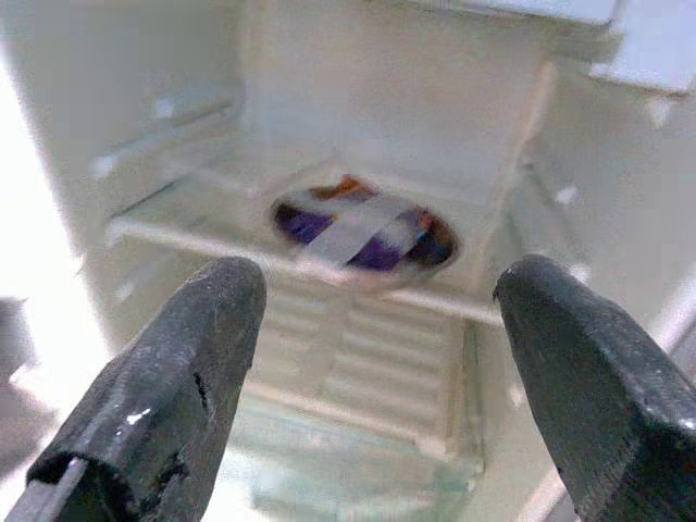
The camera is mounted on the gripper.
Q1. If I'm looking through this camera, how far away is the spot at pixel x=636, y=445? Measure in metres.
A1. 0.060 metres

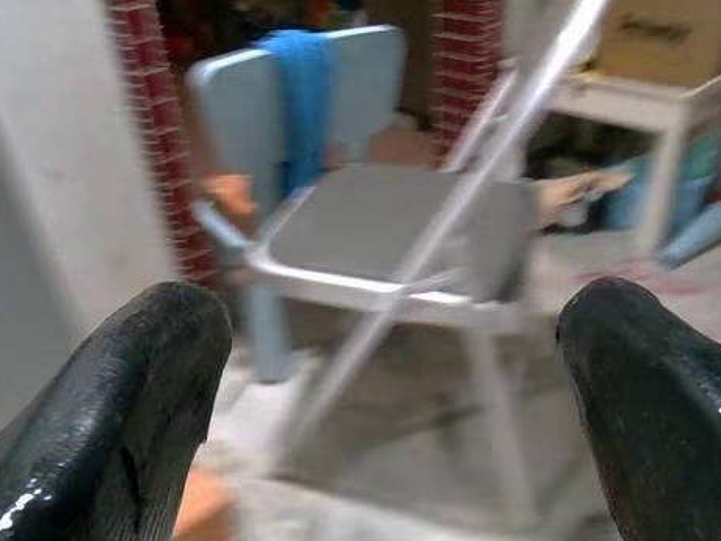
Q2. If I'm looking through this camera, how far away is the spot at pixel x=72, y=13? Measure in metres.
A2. 0.908 metres

